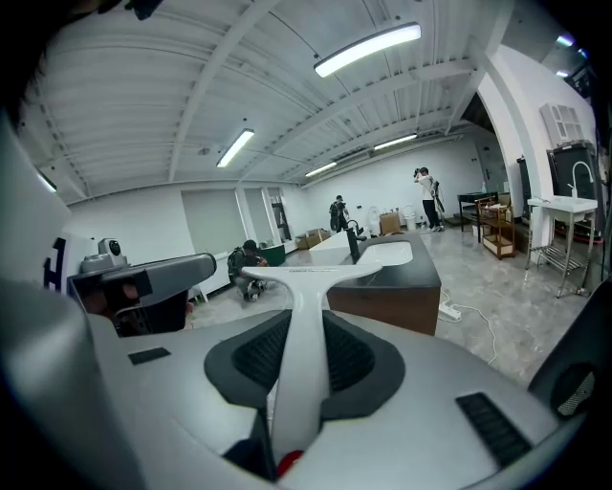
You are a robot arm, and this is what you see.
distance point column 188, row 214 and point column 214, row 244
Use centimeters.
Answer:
That's roughly 98.2 centimeters.
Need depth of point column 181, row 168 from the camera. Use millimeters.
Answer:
2395 millimeters or so.
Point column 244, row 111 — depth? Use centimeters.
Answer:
165.0 centimeters from the camera.
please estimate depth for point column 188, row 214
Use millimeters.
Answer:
About 2904 millimeters from the camera.
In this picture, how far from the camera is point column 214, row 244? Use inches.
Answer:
Somewhere near 132.5 inches.
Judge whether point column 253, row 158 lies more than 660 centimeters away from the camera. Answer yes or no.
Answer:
No
